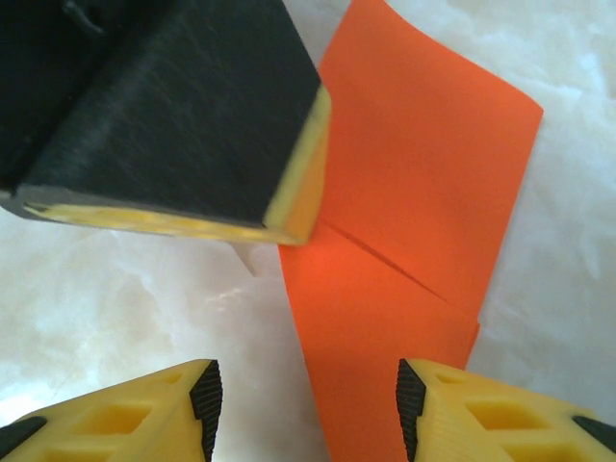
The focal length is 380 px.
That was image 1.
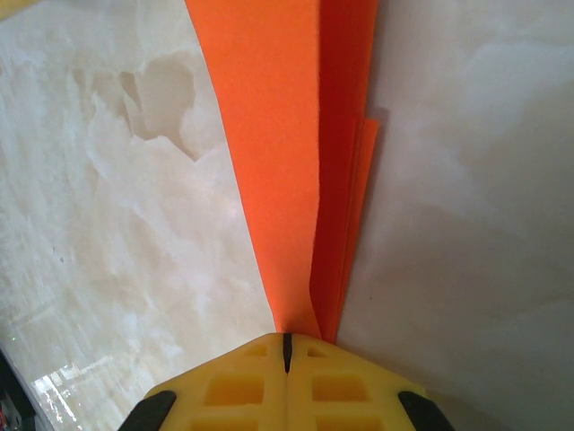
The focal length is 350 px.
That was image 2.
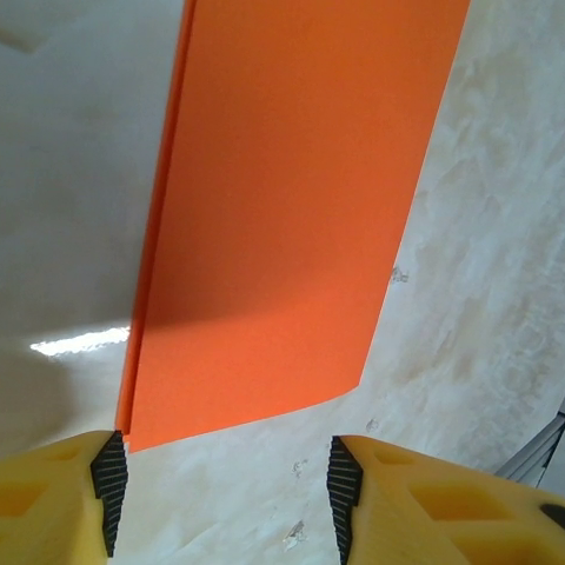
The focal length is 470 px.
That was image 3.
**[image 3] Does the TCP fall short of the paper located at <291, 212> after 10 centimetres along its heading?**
No.

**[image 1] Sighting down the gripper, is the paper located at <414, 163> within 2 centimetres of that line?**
No.

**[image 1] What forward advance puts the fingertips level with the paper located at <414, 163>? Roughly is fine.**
9 centimetres.

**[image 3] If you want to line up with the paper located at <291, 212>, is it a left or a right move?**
Easy: right.

